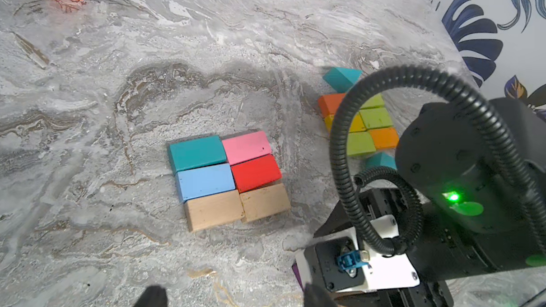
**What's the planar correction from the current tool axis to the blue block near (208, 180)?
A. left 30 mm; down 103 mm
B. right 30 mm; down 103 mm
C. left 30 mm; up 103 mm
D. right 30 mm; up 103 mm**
A

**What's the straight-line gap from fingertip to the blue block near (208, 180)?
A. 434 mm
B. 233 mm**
B

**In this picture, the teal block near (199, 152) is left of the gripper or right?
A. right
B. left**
B

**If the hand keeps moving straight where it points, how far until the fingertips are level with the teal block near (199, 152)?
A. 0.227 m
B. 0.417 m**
A

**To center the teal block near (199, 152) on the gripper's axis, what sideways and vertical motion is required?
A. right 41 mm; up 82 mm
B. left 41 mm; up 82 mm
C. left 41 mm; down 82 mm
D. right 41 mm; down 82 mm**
C

